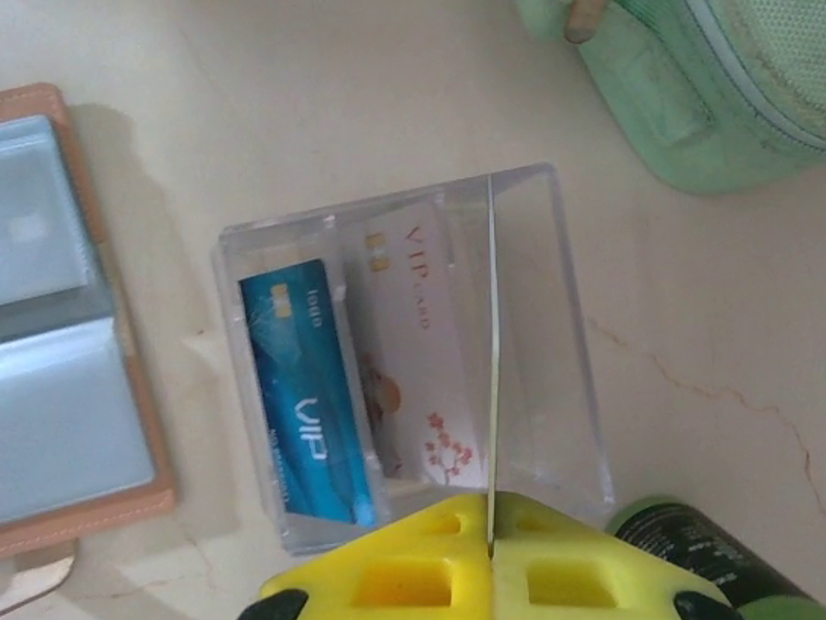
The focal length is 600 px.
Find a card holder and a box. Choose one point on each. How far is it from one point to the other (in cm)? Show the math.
Card holder: pixel (85, 467), depth: about 21.0 cm
Box: pixel (402, 255), depth: about 18.1 cm
Offset across the image: about 13.8 cm
Depth offset = 21.0 - 18.1 = 2.9 cm
Straight-line distance = sqrt(offset across the image^2 + depth offset^2) = sqrt(13.8^2 + 2.9^2) = 14.1 cm
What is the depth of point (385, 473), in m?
0.200
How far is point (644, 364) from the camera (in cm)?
23.7
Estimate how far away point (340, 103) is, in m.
0.222
